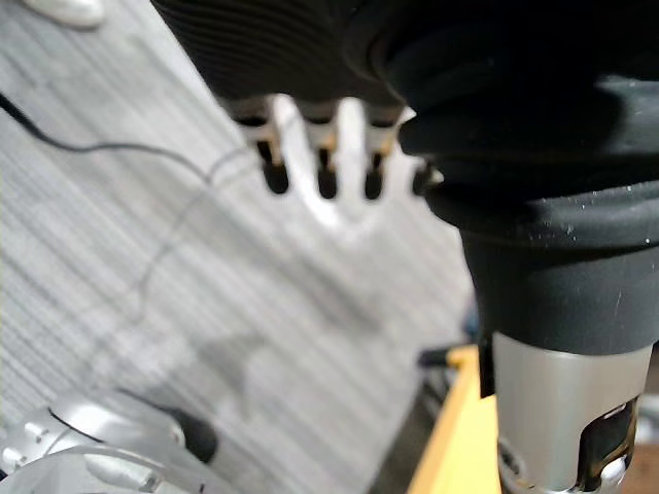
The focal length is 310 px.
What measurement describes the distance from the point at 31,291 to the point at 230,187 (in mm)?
373

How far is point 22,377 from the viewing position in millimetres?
441

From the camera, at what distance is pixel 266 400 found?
0.592m

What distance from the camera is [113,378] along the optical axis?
0.492 m

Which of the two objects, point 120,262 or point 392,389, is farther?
point 392,389

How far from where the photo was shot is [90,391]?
1.550ft

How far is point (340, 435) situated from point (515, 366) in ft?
2.191

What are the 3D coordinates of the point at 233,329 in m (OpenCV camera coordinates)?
(-0.206, 0.137, 0.602)

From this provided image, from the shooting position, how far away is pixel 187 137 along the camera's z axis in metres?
0.672

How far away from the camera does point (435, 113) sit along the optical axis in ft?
0.205

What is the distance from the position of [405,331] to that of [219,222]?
520mm

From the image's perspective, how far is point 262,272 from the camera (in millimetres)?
666

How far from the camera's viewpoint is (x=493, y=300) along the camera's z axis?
6.7 centimetres

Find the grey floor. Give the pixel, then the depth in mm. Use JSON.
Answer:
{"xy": [155, 258], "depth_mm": 575}

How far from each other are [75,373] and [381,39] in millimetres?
615

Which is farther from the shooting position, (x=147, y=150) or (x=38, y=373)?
(x=147, y=150)

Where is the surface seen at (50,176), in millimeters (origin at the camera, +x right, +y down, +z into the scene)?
(-493, -140, 532)

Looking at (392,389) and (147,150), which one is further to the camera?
(392,389)
